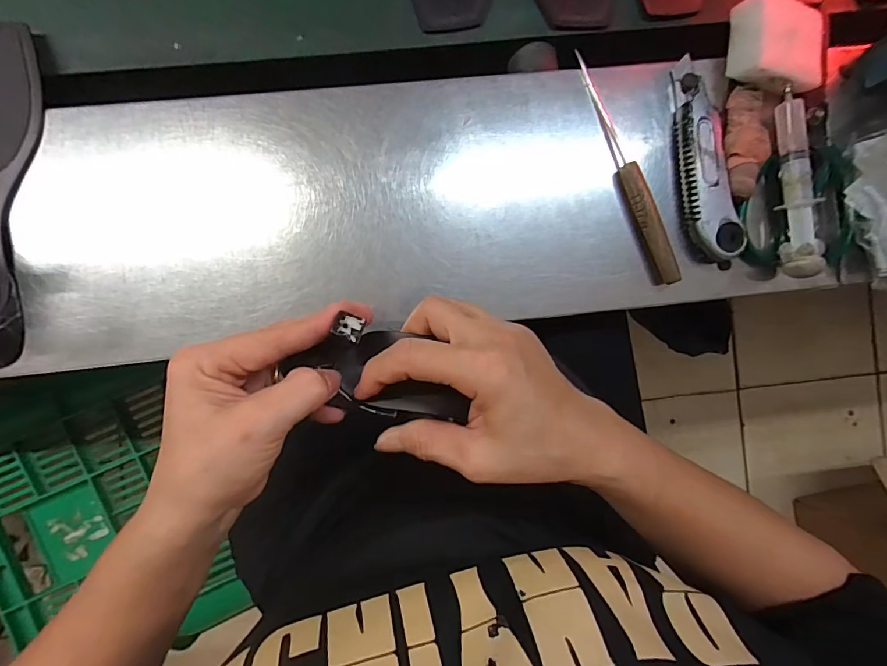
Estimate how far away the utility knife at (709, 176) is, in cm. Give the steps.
Opposite edges: (679, 60), (726, 270)
True size across the line of sight ≈ 17.3 cm
Size in pixels = √((726 − 679)² + (270 − 60)²) = 215 px
Focal length ≈ 450 px
Depth = focal length × true size / size in pixels = 450 × 17.3 / 215 = 36.2 cm
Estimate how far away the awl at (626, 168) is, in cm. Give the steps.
Opposite edges: (580, 53), (667, 284)
True size across the line of sight ≈ 19.8 cm
Size in pixels = √((667 − 580)² + (284 − 53)²) = 247 px
Depth = focal length × true size / size in pixels = 450 × 19.8 / 247 = 36.1 cm
